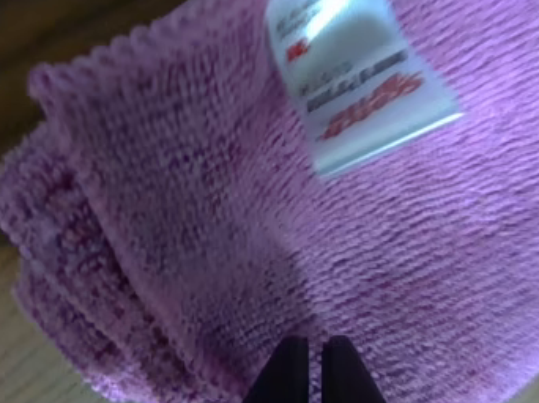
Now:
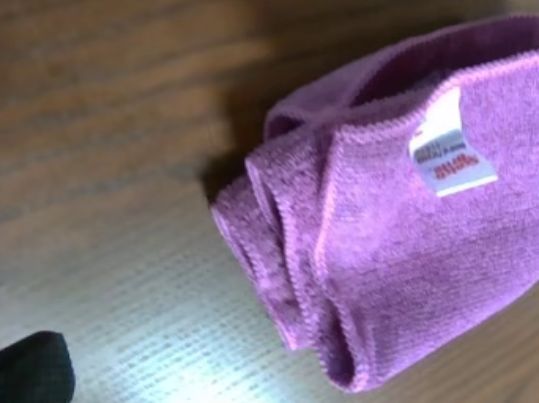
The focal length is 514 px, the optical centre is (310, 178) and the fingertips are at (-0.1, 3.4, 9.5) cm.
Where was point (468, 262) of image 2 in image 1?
[490, 275]
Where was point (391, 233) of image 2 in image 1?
[323, 244]
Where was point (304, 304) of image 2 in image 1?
out of view
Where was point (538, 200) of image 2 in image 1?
out of view
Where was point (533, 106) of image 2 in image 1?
out of view
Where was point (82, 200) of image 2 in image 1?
out of view
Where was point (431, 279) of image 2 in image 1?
[419, 321]
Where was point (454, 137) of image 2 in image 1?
[377, 44]
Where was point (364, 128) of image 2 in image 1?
[89, 61]
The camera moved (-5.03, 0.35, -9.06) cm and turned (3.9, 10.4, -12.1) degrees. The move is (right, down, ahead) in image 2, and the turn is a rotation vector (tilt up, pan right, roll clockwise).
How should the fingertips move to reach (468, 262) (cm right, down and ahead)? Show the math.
In image 1: (490, 275)
Lens distortion: small
With the camera's turn undone = (490, 275) rotated by (-3.9, -10.4, 12.1) degrees = (366, 332)
Disparity in x = 366 - 468 = -102 px
Pixels from centre = 366 - 310 = 56 px
Depth = (focal length * move right - pixels from centre * move ahead) / disparity = (514 * (-5.03) - 56 * (-9.06)) / (-102) = (-2585.42 - (-507.36)) / (-102) = -2078.06 / (-102) = 20.4 cm
Right of the camera = (x - centre x) * depth / focal length = (468 - 310) * 20.4 / 514 = 6.3 cm
Down from the camera = (y - centre y) * depth / focal length = (262 - 178) * 20.4 / 514 = 3.3 cm
From the fingertips = (right, down, depth) - fingertips = (6.3, 3.3, 20.4) - (-0.1, 3.4, 9.5) = (6.4, -0.1, 10.9) cm
Would the fingertips close on that exact spot? no
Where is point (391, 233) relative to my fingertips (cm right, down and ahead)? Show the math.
In image 1: (323, 244)
Lens distortion: small
With the camera's turn undone = (323, 244) rotated by (-3.9, -10.4, 12.1) degrees = (211, 272)
Disparity in x = 211 - 391 = -180 px
Pixels from centre = 211 - 310 = -99 px
Depth = (focal length * move right - pixels from centre * move ahead) / disparity = (514 * (-5.03) - (-99) * (-9.06)) / (-180) = (-2585.42 - 896.94) / (-180) = -3482.36 / (-180) = 19.3 cm
Right of the camera = (x - centre x) * depth / focal length = (391 - 310) * 19.3 / 514 = 3.0 cm
Down from the camera = (y - centre y) * depth / focal length = (233 - 178) * 19.3 / 514 = 2.1 cm
From the fingertips = (right, down, depth) - fingertips = (3.0, 2.1, 19.3) - (-0.1, 3.4, 9.5) = (3.1, -1.3, 9.8) cm
Would the fingertips close on that exact spot? no
